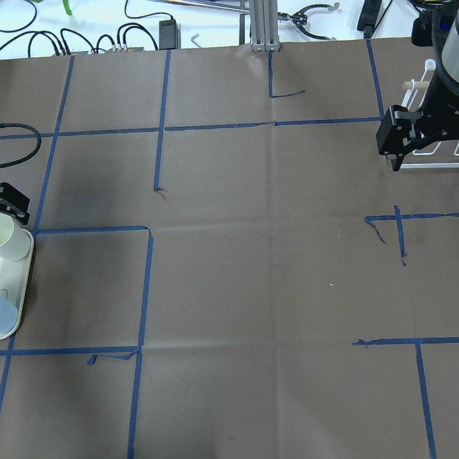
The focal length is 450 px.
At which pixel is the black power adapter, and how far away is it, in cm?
(169, 30), 121.7 cm
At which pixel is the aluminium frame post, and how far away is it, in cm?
(264, 37), 103.2 cm
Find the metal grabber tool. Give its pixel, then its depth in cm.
(299, 18), 120.6 cm
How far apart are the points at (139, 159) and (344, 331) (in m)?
0.557
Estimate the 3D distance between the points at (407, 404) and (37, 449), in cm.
61.8
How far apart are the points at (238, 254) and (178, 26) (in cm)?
73.2
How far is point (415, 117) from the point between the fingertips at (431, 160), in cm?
10.8
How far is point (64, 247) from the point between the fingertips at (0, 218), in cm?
14.4
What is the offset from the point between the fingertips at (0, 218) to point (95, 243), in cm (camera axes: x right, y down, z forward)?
11.6, 4.7, 12.4
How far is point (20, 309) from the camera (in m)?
0.824
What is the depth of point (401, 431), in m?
0.719
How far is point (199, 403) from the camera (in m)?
0.753
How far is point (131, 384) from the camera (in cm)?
77.1
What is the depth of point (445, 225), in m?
0.863
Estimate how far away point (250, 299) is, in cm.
82.2
